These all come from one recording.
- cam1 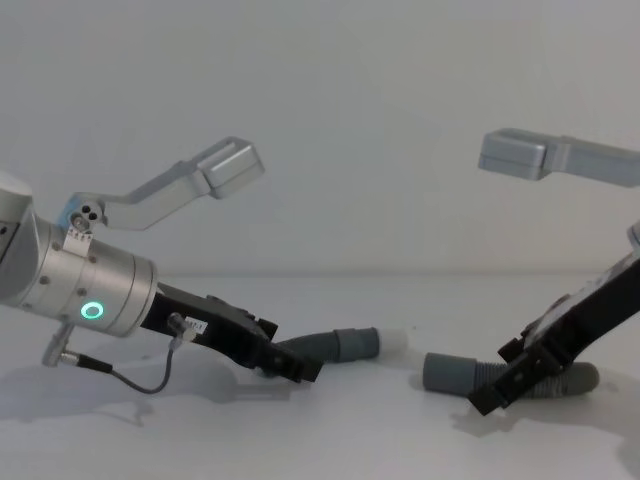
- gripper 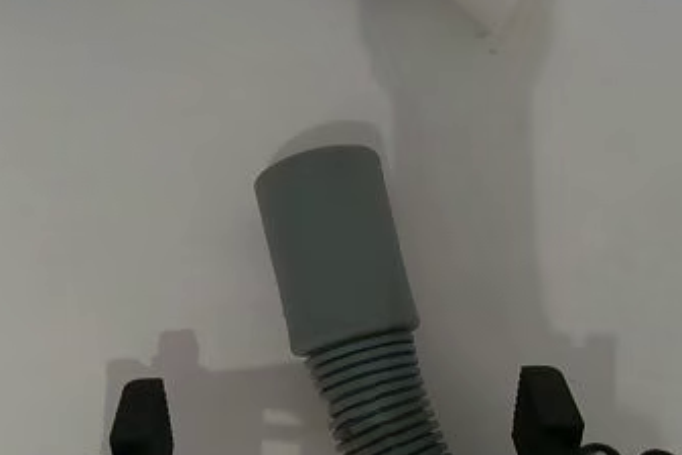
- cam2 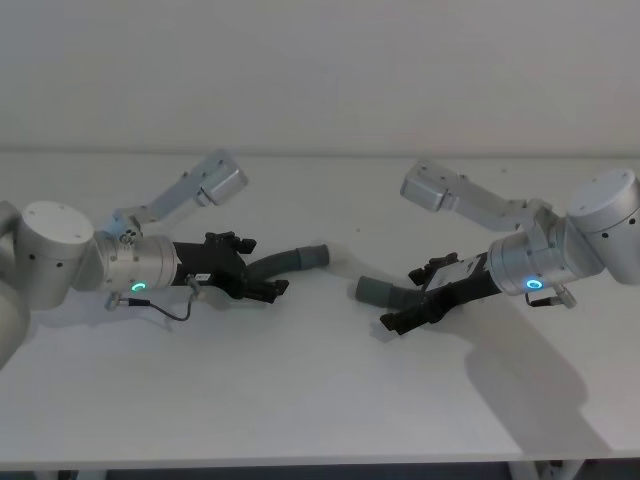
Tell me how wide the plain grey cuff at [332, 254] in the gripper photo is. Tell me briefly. 2.4 centimetres wide.
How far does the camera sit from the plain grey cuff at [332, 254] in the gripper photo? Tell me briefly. The plain grey cuff at [332, 254] in the gripper photo sits about 14.5 centimetres away.
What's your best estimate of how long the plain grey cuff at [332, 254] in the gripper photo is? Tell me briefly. Roughly 3.7 centimetres at its longest.
